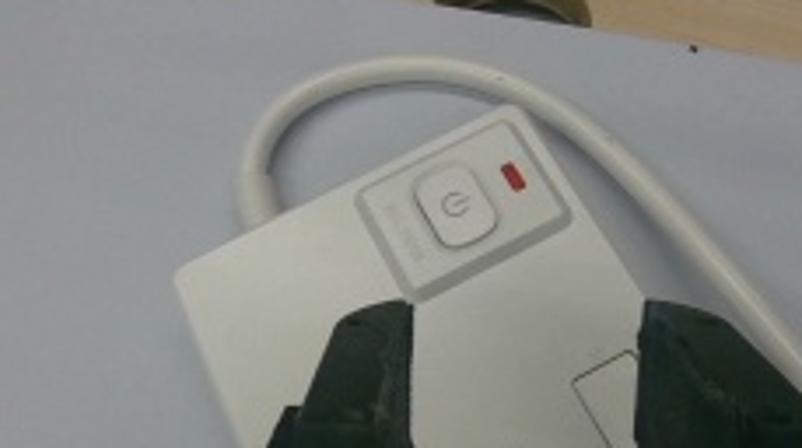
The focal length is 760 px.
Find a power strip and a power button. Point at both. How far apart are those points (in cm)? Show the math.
Power strip: pixel (281, 309), depth ≈ 15.6 cm
Power button: pixel (453, 211), depth ≈ 15.8 cm
Difference in the image plane ≈ 4.0 cm
Depth difference = 15.8 − 15.6 = 0.2 cm
Distance = √(difference in the image plane² + depth difference²) = √(4.0² + 0.2²) = 4.0 cm
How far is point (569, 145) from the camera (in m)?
0.189
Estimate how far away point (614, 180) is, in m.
0.185
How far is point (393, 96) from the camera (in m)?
0.198
